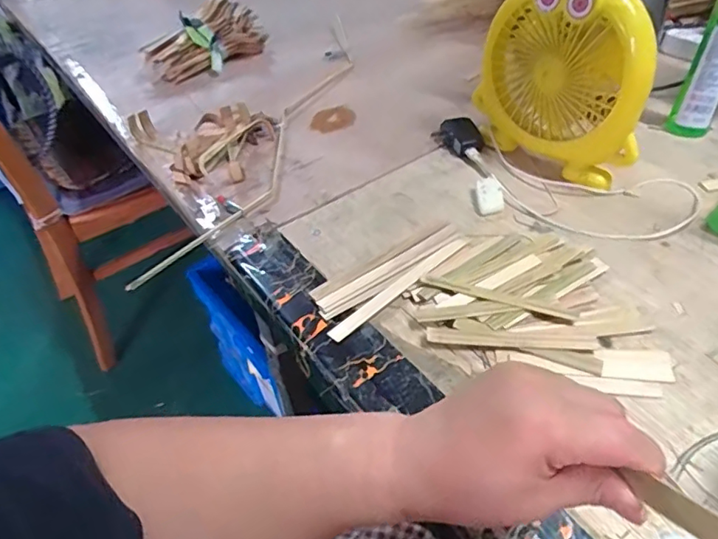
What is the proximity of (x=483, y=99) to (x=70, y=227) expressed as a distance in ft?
2.719

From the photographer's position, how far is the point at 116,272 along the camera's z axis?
1189mm

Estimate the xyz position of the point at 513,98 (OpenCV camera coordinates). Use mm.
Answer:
(190, -210, 659)

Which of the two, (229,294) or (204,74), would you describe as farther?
(229,294)

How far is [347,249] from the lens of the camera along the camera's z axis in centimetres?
57.7

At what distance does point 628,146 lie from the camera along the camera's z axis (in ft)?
1.941

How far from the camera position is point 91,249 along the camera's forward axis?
1.131 meters

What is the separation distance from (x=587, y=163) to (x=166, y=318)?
1.055m

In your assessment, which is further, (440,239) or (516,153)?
(516,153)

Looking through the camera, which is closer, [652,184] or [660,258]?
[660,258]

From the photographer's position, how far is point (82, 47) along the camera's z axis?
3.498 ft

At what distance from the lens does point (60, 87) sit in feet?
4.382

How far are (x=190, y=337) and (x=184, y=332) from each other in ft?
0.075

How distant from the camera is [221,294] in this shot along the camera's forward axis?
3.546 ft

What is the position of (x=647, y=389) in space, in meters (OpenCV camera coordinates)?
(0.230, 0.095, 0.435)

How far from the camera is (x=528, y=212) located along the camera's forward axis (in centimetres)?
60.8

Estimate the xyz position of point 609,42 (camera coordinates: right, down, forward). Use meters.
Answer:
(0.253, -0.229, 0.540)

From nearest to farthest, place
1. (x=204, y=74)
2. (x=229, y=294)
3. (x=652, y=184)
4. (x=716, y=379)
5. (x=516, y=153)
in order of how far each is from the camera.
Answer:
(x=716, y=379)
(x=652, y=184)
(x=516, y=153)
(x=204, y=74)
(x=229, y=294)

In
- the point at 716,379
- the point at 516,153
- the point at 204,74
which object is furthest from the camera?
the point at 204,74

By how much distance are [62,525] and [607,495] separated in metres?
0.262

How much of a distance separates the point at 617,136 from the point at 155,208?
0.891m

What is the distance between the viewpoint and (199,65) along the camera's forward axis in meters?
0.990

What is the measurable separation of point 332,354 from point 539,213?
0.294 m
